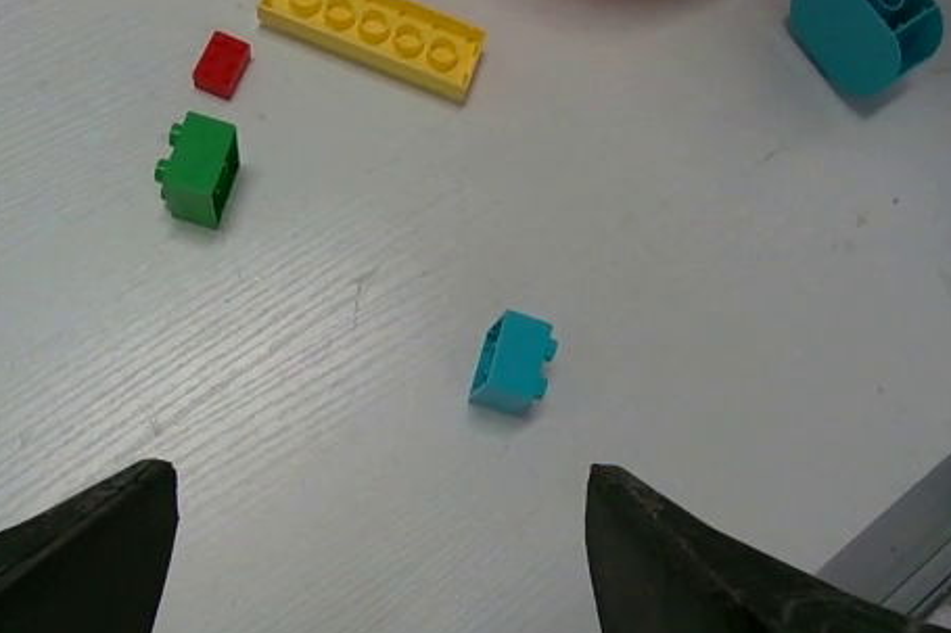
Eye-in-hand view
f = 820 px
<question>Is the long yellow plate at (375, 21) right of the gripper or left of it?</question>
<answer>left</answer>
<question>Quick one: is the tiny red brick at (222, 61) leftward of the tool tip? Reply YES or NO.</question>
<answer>YES</answer>
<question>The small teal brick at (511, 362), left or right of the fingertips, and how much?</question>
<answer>right 4.4cm</answer>
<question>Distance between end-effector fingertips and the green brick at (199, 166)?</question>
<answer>~20.0cm</answer>
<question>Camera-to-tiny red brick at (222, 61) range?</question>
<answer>~34.2cm</answer>
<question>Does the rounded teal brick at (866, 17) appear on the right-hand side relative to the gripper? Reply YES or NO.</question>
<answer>YES</answer>
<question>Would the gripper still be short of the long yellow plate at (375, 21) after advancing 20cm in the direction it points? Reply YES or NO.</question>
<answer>YES</answer>
